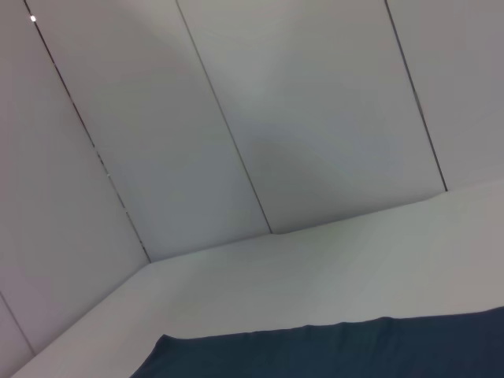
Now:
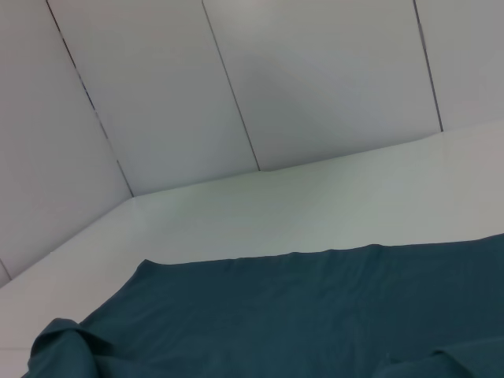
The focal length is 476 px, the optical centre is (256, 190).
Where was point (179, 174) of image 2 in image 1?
[194, 238]
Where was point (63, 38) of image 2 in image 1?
[80, 117]
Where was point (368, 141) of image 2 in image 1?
[374, 201]
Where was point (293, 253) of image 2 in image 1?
[306, 326]
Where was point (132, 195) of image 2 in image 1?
[149, 261]
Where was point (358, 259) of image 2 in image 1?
[370, 333]
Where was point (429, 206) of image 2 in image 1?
[436, 274]
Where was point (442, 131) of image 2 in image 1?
[446, 190]
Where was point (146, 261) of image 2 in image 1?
[164, 336]
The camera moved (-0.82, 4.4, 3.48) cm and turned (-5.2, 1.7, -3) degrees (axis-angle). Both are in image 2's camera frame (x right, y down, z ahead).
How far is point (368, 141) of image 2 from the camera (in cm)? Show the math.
Match in image 1: (374, 201)
Lens distortion: small
Corrected for the turn = (374, 201) rotated by (5.2, -1.7, 3) degrees = (360, 164)
Parallax in y = 164 - 141 = 23 px
Pixels from centre = 164 - 190 = -26 px
Depth = (focal length · move down - pixels from centre · move ahead) / parallax = (476 · 4.4 - (-26) · 3.48) / 23 = (2094.4 - (-90.48)) / 23 = 2184.88 / 23 = 95.0 cm
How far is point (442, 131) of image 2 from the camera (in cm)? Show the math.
Match in image 1: (446, 190)
Lens distortion: small
Corrected for the turn = (446, 190) rotated by (5.2, -1.7, 3) degrees = (431, 156)
Parallax in y = 156 - 131 = 25 px
Pixels from centre = 156 - 190 = -34 px
Depth = (focal length · move down - pixels from centre · move ahead) / parallax = (476 · 4.4 - (-34) · 3.48) / 25 = (2094.4 - (-118.32)) / 25 = 2212.72 / 25 = 88.5 cm
